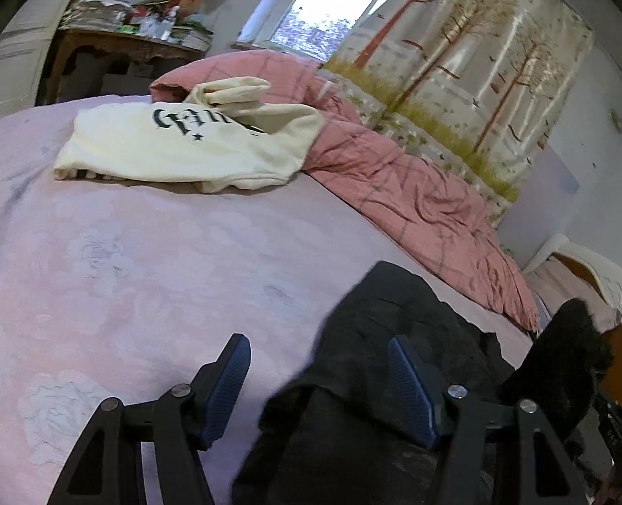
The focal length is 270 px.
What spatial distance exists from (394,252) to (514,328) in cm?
48.1

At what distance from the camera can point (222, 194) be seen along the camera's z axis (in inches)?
14.47

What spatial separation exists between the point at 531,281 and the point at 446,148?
731 millimetres

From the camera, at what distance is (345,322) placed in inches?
7.75

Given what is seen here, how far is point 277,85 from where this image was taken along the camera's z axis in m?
0.53

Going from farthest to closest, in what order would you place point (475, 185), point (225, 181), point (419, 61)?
point (475, 185) > point (419, 61) > point (225, 181)

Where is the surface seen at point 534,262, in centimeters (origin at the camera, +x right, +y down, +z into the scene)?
(132.6, 3.3, 115.2)

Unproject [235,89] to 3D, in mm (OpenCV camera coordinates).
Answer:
(-140, -304, 410)

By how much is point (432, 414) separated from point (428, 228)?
0.63m

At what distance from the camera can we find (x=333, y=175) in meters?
0.66

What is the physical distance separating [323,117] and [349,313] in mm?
497

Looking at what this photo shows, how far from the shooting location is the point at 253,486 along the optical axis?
10.1cm

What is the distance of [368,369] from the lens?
15.2 centimetres

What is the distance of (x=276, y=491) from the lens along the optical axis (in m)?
0.08

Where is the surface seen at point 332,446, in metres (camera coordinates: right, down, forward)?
(0.010, 0.095, 0.104)

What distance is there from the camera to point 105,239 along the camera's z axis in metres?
0.19

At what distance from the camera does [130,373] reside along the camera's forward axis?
0.12 m

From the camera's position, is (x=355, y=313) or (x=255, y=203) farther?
(x=255, y=203)

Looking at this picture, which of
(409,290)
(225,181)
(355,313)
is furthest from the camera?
(225,181)

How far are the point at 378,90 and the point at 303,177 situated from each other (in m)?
0.71

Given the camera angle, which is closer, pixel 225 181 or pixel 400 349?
pixel 400 349

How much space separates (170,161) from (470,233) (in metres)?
0.78
